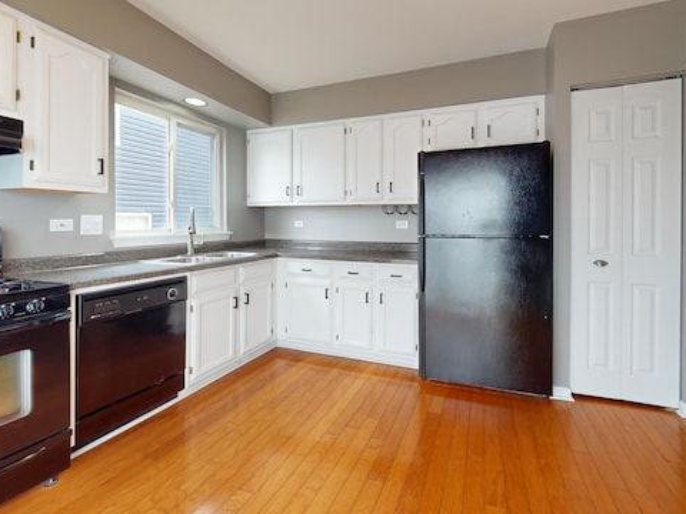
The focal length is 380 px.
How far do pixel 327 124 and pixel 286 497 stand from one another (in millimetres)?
3075

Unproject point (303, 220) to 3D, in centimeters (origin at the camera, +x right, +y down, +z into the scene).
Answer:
(-42, -41, 422)

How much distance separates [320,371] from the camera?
3102 millimetres

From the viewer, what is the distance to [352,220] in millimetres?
3954

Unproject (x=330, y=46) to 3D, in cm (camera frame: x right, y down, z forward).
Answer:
(-8, -164, 293)

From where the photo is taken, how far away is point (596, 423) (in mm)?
2168

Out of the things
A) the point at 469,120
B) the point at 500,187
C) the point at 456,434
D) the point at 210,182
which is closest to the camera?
the point at 456,434

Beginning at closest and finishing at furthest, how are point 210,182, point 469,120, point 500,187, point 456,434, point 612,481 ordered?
1. point 612,481
2. point 456,434
3. point 500,187
4. point 469,120
5. point 210,182

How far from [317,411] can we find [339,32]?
2.64 m

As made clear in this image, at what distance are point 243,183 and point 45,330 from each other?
259 centimetres

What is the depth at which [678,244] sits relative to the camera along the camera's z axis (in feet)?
7.36

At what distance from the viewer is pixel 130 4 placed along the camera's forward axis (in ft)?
8.03

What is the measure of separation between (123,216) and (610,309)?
353 centimetres

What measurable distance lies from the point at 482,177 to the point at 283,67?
1.99 metres

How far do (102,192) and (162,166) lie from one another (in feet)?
3.11

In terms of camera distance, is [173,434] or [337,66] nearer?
[173,434]

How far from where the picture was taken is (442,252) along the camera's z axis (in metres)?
2.76

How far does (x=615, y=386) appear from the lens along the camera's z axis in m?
2.41

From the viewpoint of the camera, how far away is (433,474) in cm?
178

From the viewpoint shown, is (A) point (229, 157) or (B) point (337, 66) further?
(A) point (229, 157)

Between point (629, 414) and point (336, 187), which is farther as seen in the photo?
point (336, 187)

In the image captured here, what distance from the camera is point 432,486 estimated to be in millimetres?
1696

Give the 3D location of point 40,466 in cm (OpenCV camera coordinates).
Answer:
(-134, 93, 178)
